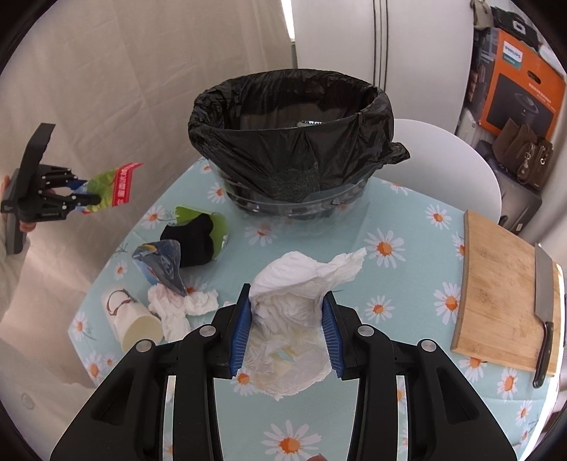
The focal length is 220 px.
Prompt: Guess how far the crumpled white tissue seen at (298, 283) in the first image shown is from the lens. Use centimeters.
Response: About 11.1 centimetres.

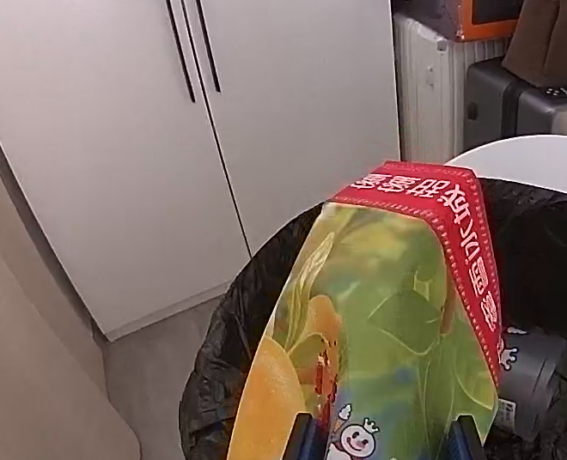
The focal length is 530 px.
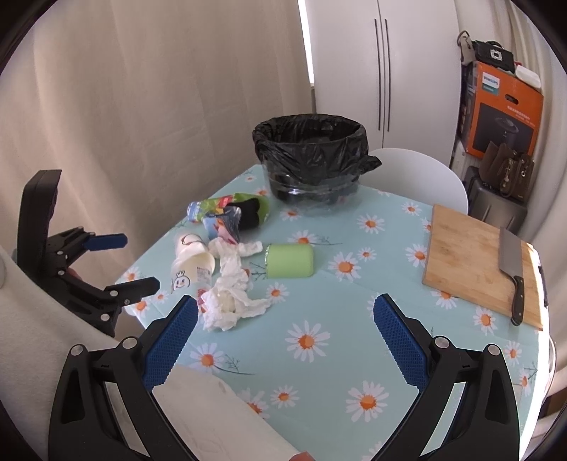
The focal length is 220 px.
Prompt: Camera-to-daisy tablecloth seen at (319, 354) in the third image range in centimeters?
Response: About 27.6 centimetres.

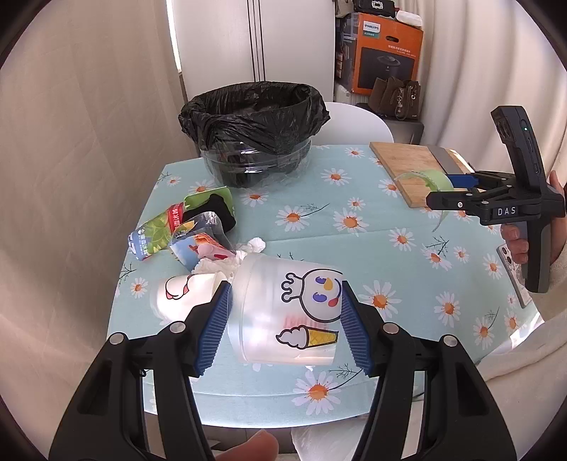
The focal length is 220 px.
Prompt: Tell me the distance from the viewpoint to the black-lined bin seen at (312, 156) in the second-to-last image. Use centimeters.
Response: About 37.0 centimetres.

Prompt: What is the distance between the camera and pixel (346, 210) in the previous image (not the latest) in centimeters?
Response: About 49.8 centimetres.

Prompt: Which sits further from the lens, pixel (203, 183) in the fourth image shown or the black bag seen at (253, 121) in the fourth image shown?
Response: Pixel (203, 183) in the fourth image shown.

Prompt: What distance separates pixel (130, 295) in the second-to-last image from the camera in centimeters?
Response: About 14.2 centimetres.

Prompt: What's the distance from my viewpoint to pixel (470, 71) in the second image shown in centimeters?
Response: About 114.1 centimetres.

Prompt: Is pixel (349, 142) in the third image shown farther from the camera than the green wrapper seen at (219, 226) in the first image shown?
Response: Yes.

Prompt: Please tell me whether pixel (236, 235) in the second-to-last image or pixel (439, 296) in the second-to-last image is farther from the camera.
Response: Pixel (236, 235) in the second-to-last image.

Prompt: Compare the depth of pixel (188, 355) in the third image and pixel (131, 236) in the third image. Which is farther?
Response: Pixel (131, 236) in the third image.

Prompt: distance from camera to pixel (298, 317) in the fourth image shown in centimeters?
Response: About 10.1 centimetres.

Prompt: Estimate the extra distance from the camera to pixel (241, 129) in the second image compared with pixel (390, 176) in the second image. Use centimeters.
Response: About 113.8 centimetres.

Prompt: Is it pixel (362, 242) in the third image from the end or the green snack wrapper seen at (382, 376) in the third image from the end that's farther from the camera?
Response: Pixel (362, 242) in the third image from the end.

